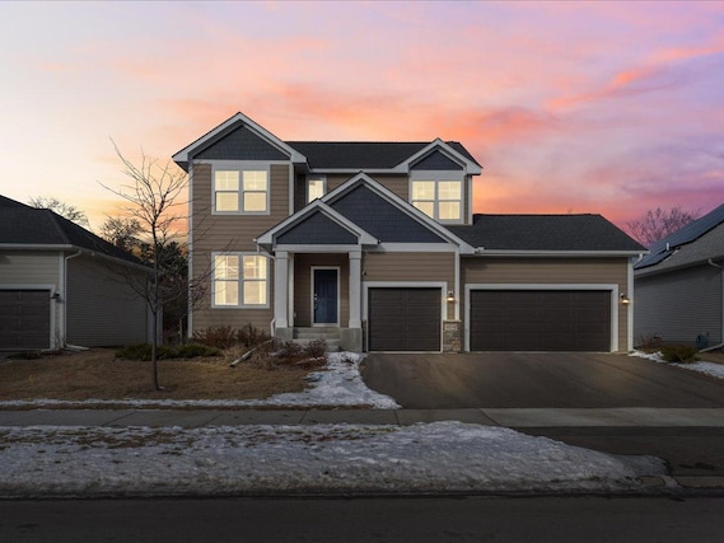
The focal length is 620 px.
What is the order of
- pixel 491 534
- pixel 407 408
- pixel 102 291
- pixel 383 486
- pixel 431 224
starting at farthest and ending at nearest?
pixel 102 291 > pixel 431 224 > pixel 407 408 > pixel 383 486 > pixel 491 534

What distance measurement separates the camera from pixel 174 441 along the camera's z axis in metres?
8.67

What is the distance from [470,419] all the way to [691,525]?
5.09m

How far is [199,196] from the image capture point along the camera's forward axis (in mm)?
22137

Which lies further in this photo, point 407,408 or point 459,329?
point 459,329

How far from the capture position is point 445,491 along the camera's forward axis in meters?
6.74

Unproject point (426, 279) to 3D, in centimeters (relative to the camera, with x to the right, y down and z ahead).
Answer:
(213, 25, 2035)

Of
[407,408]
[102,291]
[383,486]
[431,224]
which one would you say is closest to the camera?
[383,486]

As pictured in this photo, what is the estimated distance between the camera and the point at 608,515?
5967 millimetres

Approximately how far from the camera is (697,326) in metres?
23.5

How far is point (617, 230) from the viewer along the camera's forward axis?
72.8 ft

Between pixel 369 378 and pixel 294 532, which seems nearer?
pixel 294 532

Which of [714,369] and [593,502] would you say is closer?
[593,502]

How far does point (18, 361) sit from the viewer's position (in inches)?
692

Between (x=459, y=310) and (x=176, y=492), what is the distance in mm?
15241

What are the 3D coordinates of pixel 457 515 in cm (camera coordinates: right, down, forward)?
(92, 235, 597)

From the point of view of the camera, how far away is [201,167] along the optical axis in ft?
72.7

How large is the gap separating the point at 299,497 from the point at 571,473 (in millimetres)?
3137

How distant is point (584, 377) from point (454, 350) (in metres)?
5.31

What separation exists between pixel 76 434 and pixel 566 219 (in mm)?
19082

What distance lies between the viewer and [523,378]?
15371mm

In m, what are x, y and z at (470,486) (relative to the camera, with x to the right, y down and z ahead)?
(1.20, 2.38, 6.86)

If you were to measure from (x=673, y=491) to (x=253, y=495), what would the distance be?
4592 millimetres
